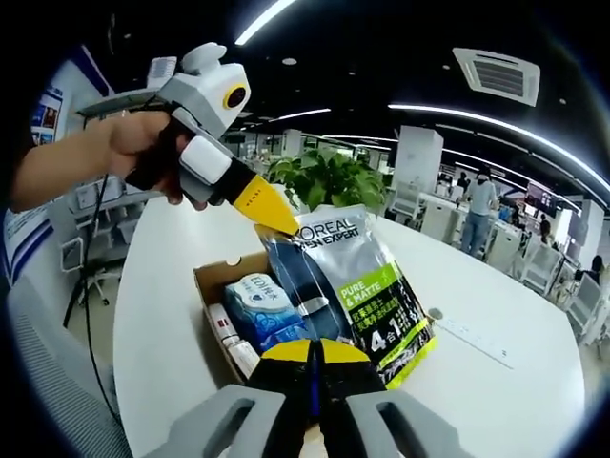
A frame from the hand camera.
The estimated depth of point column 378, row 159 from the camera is 5.100 m.
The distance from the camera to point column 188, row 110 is 0.103 m.
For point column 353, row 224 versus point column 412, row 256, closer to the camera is point column 353, row 224.
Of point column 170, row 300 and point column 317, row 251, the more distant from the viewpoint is point column 170, row 300.
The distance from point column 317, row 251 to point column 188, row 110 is 0.150 m.
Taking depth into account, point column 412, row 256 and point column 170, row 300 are 0.722 m apart.
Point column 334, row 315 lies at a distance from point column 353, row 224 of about 0.078 m.
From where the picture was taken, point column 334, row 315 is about 0.132 m away.
